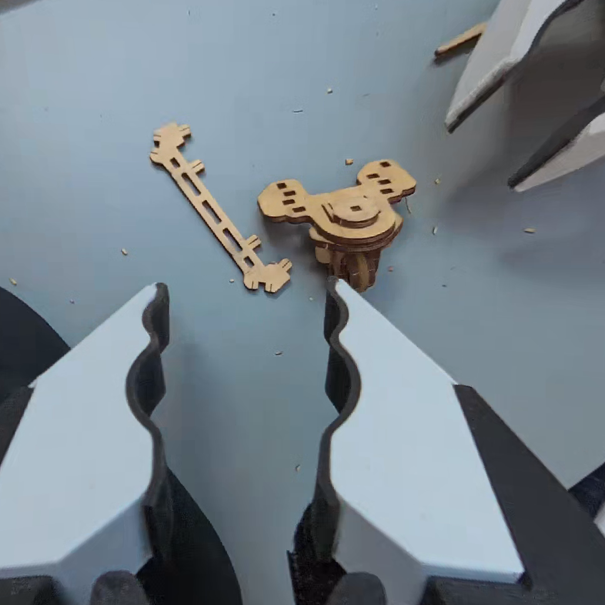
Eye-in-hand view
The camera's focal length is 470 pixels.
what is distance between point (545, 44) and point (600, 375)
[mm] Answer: 137mm
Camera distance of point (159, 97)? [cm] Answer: 18.4cm
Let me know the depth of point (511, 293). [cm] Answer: 19.5cm
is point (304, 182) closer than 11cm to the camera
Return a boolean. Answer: False
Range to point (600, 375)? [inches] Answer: 7.7in
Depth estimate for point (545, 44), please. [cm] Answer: 21.6cm
